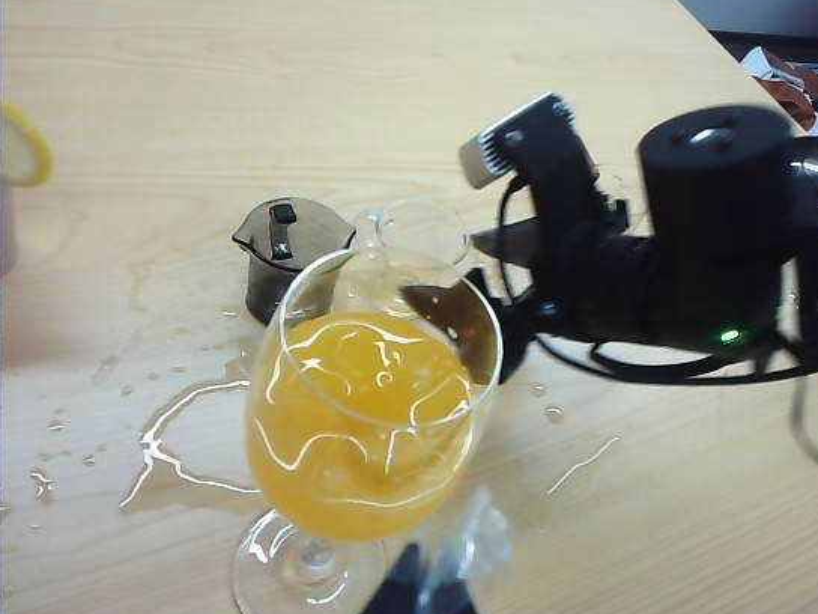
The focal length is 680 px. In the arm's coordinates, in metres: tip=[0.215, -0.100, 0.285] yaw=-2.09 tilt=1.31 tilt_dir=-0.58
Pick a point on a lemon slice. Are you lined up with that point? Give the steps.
Lemon slice: at (26, 160)
Where the gripper would land if it went straight down: below the picture
Error right in the picture ≈ -0.186 m
Error up in the picture ≈ 0.232 m
Picture right, in the arm's axes = (cos(yaw), sin(yaw)) = (cos(-2.09), sin(-2.09)) = (-0.496, -0.868)
Picture up, in the arm's axes = (-sin(yaw), cos(yaw)) = (0.868, -0.496)
Move = error right × picture right + error up × picture up = -0.186 × (-0.496, -0.868) + 0.232 × (0.868, -0.496) = (0.294, 0.046) m
Target = tip + move = (0.215, -0.100) + (0.294, 0.046) = (0.509, -0.054) m
Length of the move = √(0.294² + 0.046²) = 0.298 m
Lined up (within 0.02 m)? 0.298 ≥ 0.02, so no
